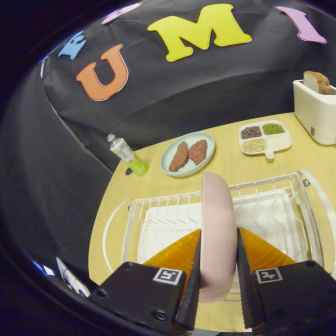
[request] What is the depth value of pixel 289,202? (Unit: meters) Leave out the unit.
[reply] 0.226
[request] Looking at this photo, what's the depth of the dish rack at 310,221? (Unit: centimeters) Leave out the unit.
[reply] 15.4
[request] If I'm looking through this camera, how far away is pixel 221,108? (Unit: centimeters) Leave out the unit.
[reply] 57.4
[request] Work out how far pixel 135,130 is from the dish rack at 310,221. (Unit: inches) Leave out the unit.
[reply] 31.7
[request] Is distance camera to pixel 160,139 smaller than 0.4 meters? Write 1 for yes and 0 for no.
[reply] 0
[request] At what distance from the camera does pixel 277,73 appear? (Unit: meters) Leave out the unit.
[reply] 0.360
